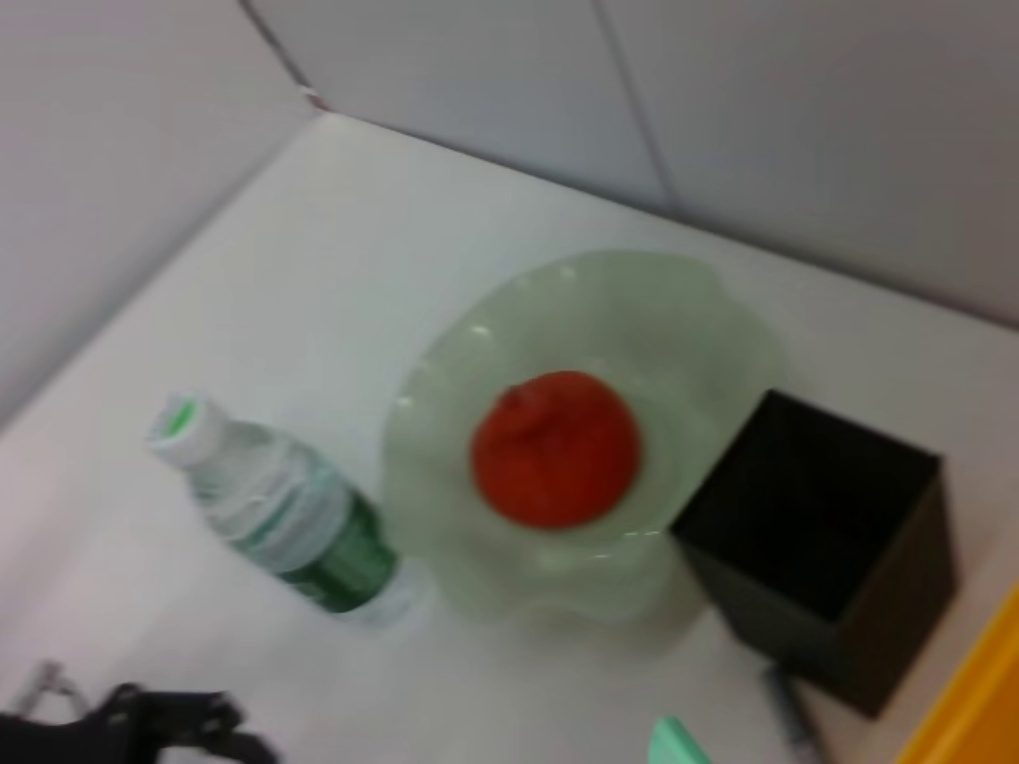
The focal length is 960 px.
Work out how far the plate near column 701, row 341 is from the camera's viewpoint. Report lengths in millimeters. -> 505 mm.
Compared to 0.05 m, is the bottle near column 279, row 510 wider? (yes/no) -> Yes.
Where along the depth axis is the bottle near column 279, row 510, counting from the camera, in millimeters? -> 446 mm.
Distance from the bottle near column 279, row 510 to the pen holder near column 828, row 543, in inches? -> 10.0 in.
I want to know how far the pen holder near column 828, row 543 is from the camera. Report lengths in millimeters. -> 445 mm.
